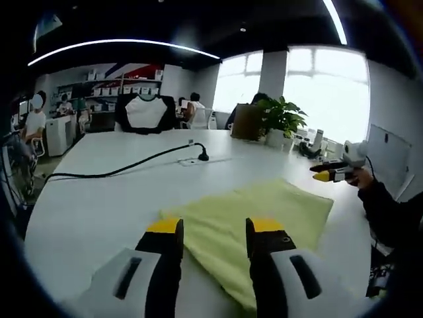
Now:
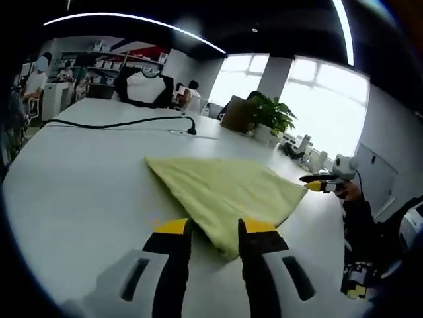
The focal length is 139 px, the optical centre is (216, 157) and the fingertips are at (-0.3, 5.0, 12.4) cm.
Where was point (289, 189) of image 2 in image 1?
[315, 207]
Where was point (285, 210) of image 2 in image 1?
[312, 234]
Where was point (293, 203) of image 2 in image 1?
[320, 222]
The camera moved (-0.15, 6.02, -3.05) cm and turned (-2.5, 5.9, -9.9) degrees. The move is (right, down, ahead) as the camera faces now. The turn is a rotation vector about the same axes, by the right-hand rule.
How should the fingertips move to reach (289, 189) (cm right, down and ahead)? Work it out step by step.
In image 1: (315, 207)
Lens distortion: too large to triangulate
Depth ≈ 30.7 cm
Right of the camera ≈ 18.2 cm
Down from the camera ≈ 8.1 cm
Offset = (right, down, depth) - fingertips = (18.2, 8.1, 30.7) - (-0.3, 5.0, 12.4) = (18.5, 3.1, 18.3) cm
Between the fingers? no
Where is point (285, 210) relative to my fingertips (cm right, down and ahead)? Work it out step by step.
In image 1: (312, 234)
Lens distortion: too large to triangulate
Depth ≈ 23.4 cm
Right of the camera ≈ 13.6 cm
Down from the camera ≈ 10.4 cm
Offset = (right, down, depth) - fingertips = (13.6, 10.4, 23.4) - (-0.3, 5.0, 12.4) = (13.9, 5.4, 11.0) cm
Between the fingers? no
